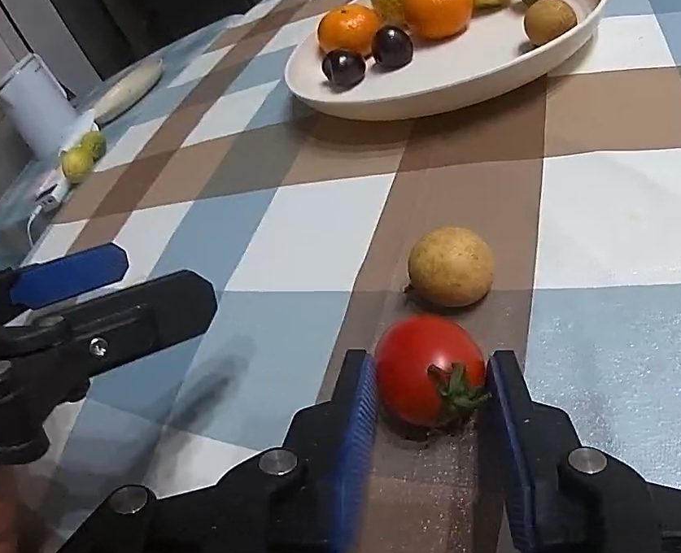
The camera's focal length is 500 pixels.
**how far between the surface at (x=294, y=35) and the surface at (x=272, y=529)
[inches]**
That's roughly 18.1 inches.

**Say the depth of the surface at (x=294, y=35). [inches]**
17.4 inches or so.

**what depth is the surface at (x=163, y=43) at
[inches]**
Approximately 100.2 inches.

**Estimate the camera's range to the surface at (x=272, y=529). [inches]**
The surface at (x=272, y=529) sits about 2.7 inches away.

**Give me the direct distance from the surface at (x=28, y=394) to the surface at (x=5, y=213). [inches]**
roughly 44.1 inches

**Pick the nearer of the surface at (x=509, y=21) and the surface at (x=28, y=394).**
The surface at (x=28, y=394) is nearer.

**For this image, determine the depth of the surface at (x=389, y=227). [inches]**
It's roughly 8.1 inches from the lens.

